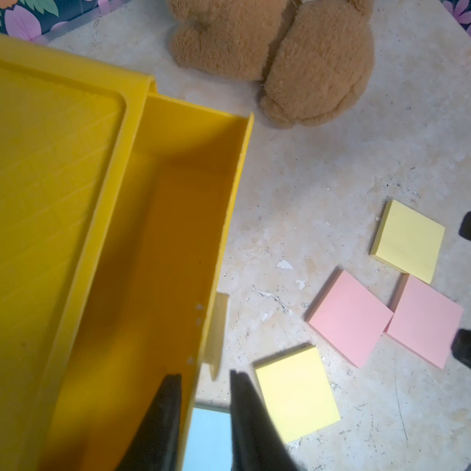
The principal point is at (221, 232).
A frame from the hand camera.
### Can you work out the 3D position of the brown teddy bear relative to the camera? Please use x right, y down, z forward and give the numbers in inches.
(3.8, -7.1, 10.4)

